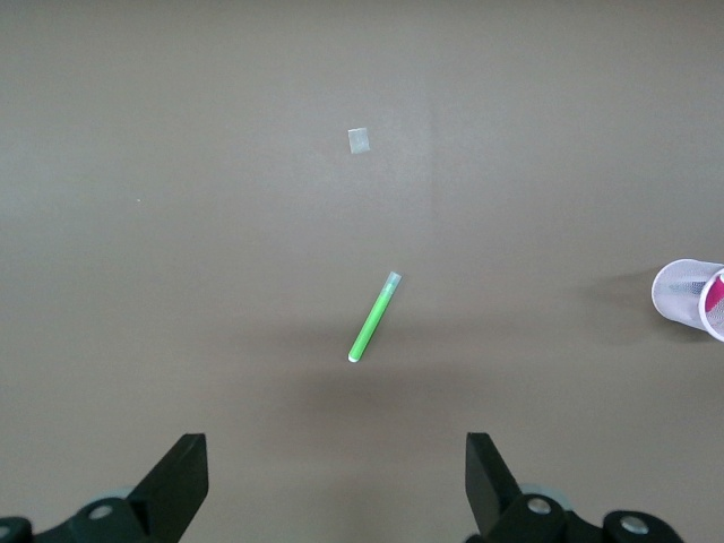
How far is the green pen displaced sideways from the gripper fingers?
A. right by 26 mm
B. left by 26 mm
A.
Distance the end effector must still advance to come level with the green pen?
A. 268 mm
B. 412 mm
B.
